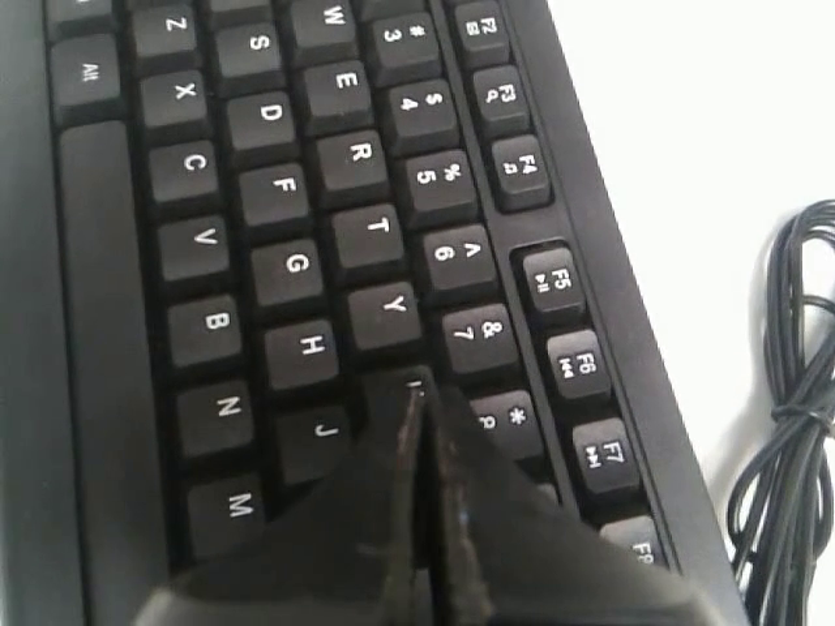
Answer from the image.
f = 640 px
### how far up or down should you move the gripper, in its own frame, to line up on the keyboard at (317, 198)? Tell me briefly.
It's 4.0cm up in the gripper's frame.

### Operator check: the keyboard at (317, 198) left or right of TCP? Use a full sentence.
Relative to the gripper, the keyboard is on the left.

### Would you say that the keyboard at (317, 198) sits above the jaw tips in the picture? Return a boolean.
True.

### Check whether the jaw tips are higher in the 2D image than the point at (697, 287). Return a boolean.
False.

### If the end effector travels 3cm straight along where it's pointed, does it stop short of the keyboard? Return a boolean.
True

